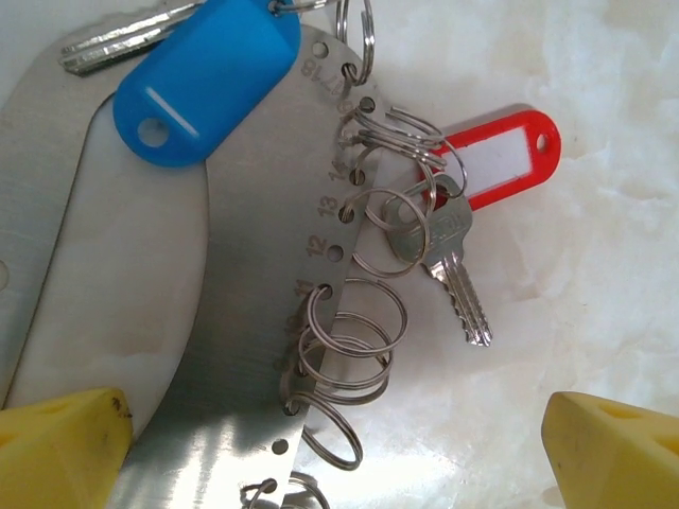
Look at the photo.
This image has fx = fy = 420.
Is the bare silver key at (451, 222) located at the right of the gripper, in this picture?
Yes

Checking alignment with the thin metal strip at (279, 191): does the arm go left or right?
left

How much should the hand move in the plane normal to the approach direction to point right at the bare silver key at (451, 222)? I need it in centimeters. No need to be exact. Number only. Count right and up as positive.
[3, 3]

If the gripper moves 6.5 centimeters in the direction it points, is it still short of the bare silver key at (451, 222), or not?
No

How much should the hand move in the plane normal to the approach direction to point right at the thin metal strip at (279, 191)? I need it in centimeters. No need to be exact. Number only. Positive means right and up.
[-1, 4]

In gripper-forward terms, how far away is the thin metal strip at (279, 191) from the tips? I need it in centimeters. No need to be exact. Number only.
3

